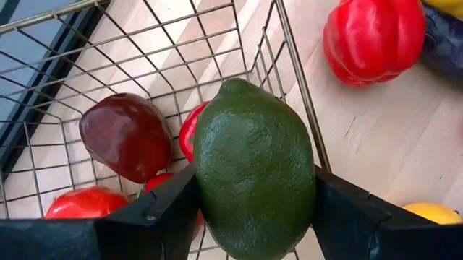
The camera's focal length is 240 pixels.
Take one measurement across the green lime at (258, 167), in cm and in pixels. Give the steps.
Real size ≈ 4.3 cm
Edges: (197, 177), (313, 160)
Size in pixels = √((313 − 197)² + (177 − 160)²) = 117 px
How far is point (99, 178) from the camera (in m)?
0.271
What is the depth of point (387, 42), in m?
0.180
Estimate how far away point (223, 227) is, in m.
0.085
